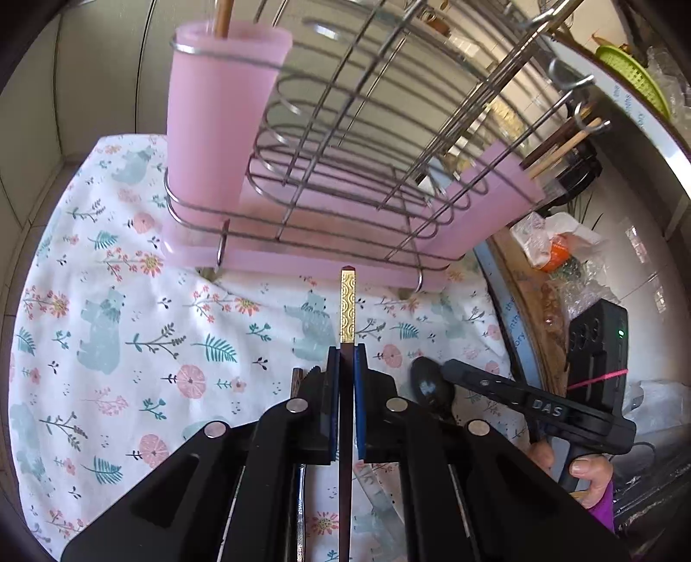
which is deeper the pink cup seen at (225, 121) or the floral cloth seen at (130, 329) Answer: The floral cloth
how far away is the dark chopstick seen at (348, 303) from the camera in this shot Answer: 4.6 in
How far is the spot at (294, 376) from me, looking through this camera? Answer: 7.0 in
